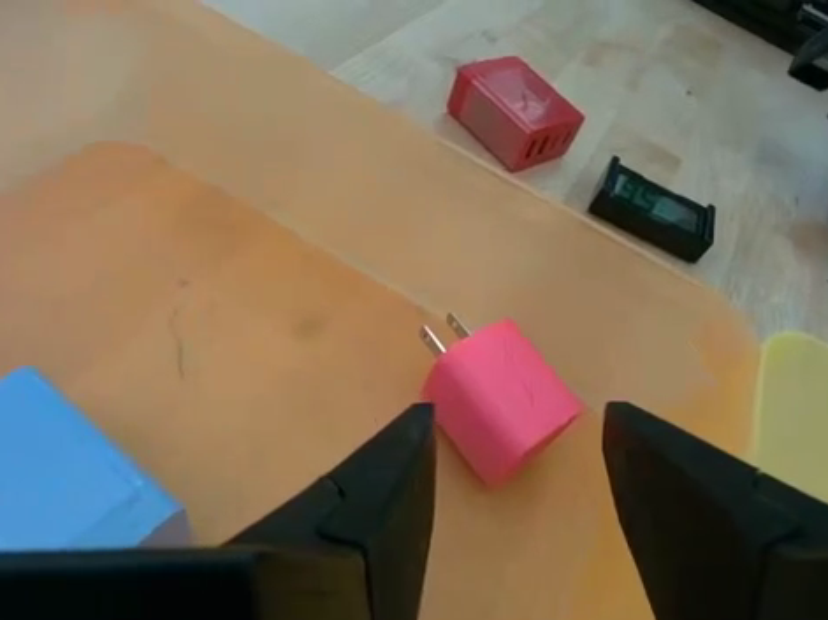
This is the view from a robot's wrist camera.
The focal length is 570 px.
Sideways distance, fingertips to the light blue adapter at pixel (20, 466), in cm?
11.0 cm left
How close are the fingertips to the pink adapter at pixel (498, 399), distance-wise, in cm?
about 6.0 cm
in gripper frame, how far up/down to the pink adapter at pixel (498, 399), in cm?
2.4 cm down
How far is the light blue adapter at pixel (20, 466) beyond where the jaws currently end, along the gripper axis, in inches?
about 0.4 in
